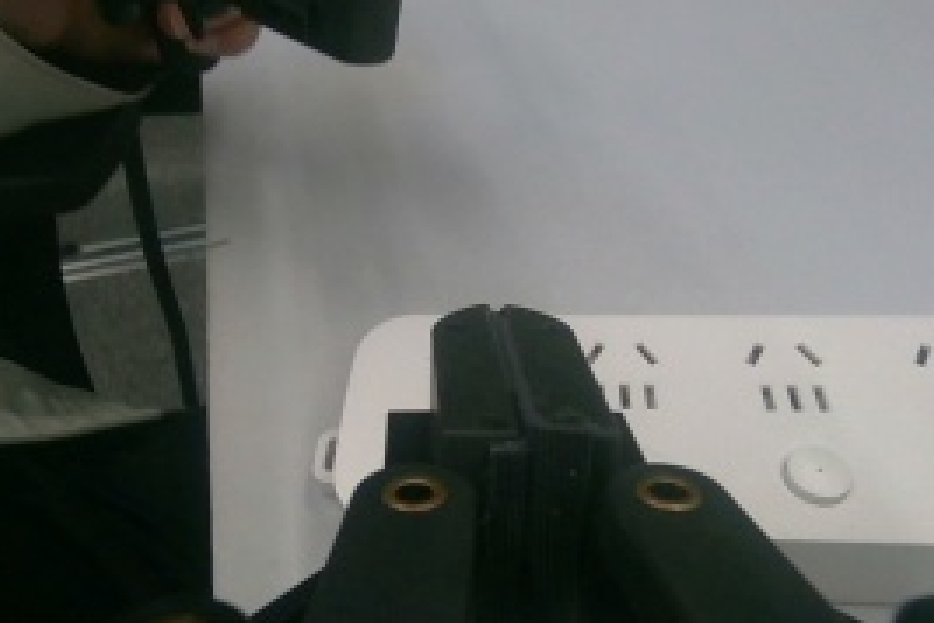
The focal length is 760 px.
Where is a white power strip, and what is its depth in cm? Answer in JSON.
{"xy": [928, 449], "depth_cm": 18.0}
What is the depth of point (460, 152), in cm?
32.8
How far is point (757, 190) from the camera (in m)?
0.30
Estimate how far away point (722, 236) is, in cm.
28.1
